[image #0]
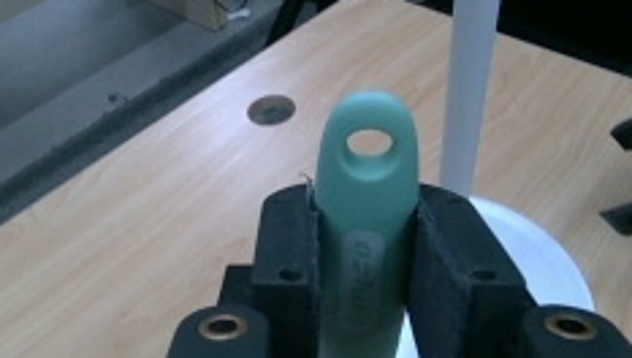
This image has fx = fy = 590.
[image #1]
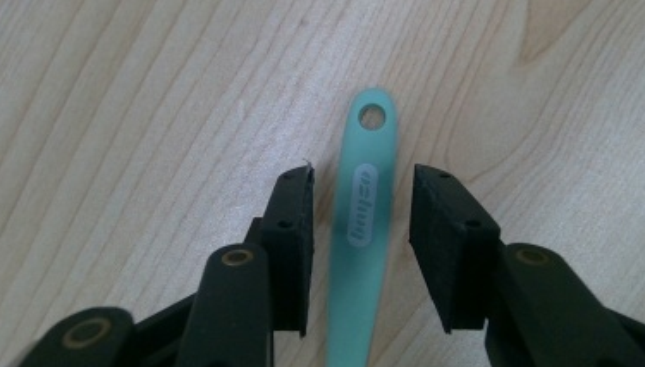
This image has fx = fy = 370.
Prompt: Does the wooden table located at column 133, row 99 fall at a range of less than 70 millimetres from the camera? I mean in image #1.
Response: no

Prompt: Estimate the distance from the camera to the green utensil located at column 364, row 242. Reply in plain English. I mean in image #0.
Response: From where the picture was taken, the green utensil located at column 364, row 242 is about 98 millimetres away.

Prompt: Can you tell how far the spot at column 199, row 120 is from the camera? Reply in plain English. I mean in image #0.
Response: Measured from the camera, the spot at column 199, row 120 is 602 millimetres away.

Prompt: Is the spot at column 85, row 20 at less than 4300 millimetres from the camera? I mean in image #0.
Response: yes

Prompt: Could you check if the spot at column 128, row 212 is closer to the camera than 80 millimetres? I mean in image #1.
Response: no

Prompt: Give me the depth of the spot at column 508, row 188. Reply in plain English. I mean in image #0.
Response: The range from the camera to the spot at column 508, row 188 is 501 millimetres.

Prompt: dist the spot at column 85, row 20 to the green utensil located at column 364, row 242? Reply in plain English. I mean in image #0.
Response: distance from the spot at column 85, row 20 to the green utensil located at column 364, row 242 is roughly 2133 millimetres

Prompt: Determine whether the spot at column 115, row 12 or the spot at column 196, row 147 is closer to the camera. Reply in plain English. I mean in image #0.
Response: Between the spot at column 115, row 12 and the spot at column 196, row 147, the one that comes first in depth is the spot at column 196, row 147.

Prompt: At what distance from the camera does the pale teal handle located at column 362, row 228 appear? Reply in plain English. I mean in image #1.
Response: The z-distance from the camera to the pale teal handle located at column 362, row 228 is 115 millimetres.

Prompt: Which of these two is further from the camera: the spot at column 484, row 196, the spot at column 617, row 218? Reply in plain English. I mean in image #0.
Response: Comparing the spot at column 617, row 218 and the spot at column 484, row 196, the more distant object is the spot at column 484, row 196.

